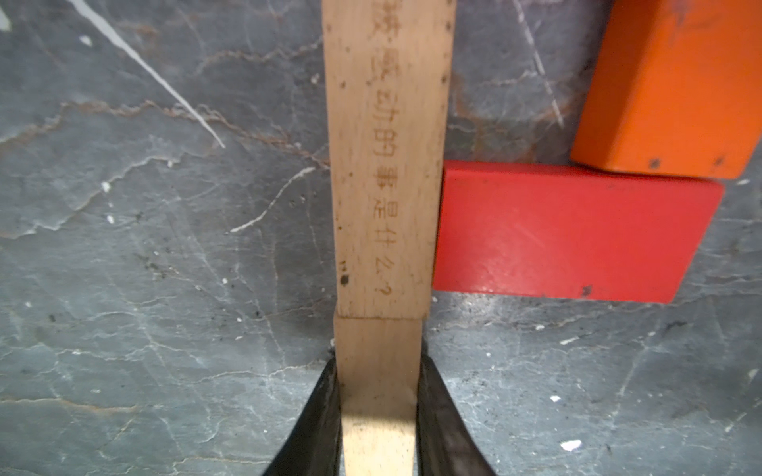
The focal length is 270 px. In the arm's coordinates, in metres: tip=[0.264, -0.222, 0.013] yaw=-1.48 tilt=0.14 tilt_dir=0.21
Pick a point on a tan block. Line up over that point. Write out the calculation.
Tan block: pixel (378, 357)
Going straight down, the gripper lands at: (380, 378)
Offset right in the image ≈ 0.000 m
Offset up in the image ≈ 0.021 m
Image right, in the arm's axes = (cos(yaw), sin(yaw)) = (cos(-1.48), sin(-1.48)) = (0.091, -0.996)
Image up, in the arm's axes = (-sin(yaw), cos(yaw)) = (0.996, 0.091)
Move = offset right × image right + offset up × image up = 0.000 × (0.091, -0.996) + 0.021 × (0.996, 0.091) = (0.021, 0.002) m
New position = tip + move = (0.264, -0.222) + (0.021, 0.002) = (0.285, -0.220) m
Distance to move = √(0.021² + 0.002²) = 0.021 m
Lined up before the move (within 0.02 m)? 0.021 ≥ 0.02, so no
